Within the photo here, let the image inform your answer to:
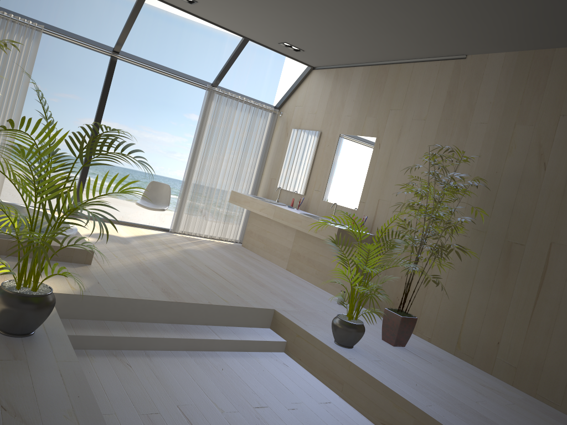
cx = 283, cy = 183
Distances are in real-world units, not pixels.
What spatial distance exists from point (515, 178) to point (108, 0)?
48.2 feet

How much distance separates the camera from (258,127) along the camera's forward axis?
23.6 ft

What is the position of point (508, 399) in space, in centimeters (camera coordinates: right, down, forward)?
(159, 154, 348)

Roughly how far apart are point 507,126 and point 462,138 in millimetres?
449

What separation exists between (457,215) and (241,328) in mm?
2211

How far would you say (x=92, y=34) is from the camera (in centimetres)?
1535

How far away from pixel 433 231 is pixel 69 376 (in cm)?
293

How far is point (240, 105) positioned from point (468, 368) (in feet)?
14.8

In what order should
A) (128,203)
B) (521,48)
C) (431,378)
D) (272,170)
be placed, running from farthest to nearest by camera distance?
1. (128,203)
2. (272,170)
3. (521,48)
4. (431,378)

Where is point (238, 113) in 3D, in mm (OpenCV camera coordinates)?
(-645, -1000, 7002)

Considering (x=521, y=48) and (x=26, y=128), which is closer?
(x=26, y=128)

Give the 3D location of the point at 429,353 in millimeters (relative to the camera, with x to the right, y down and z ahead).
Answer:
(1234, 1441, 4146)

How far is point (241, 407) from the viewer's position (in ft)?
9.58

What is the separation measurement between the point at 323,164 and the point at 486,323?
114 inches

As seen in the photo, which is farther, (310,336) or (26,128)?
(310,336)

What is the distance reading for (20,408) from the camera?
1890 millimetres

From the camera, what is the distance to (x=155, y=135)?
16.5m

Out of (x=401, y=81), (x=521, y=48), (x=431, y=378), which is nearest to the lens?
(x=431, y=378)

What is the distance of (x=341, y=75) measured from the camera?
6.39 metres

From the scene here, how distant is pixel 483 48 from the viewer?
4539 millimetres

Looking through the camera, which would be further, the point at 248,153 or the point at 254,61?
the point at 254,61

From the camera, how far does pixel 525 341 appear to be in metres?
3.82

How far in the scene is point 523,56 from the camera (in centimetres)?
434
